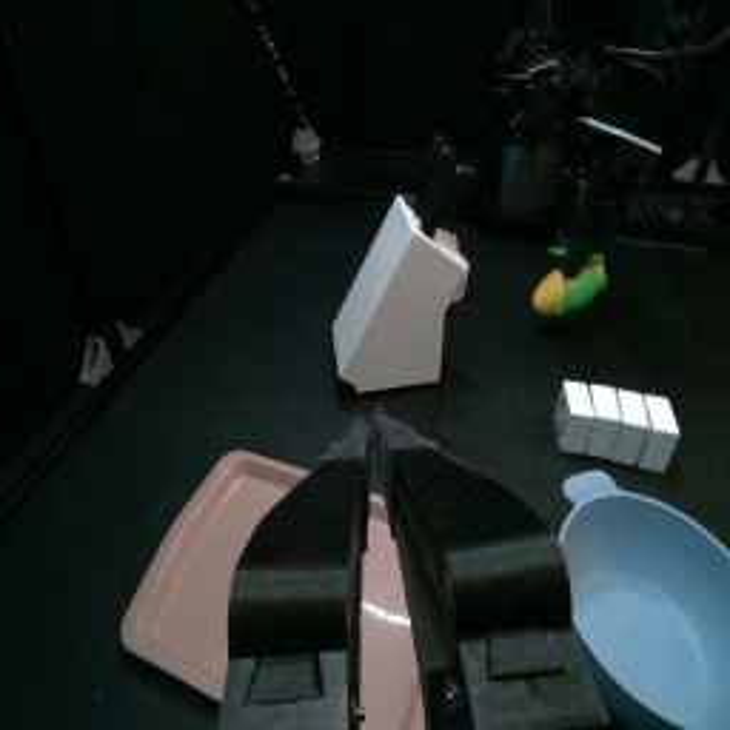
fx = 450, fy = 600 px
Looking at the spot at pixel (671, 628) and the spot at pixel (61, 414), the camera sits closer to the spot at pixel (671, 628).
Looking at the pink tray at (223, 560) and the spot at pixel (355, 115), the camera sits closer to the pink tray at (223, 560).
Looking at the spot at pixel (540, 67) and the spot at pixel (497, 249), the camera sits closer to the spot at pixel (540, 67).
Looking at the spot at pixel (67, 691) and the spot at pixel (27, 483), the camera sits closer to the spot at pixel (67, 691).
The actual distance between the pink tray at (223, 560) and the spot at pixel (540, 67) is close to 580 millimeters.
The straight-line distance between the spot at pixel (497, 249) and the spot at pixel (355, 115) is 443 millimeters.
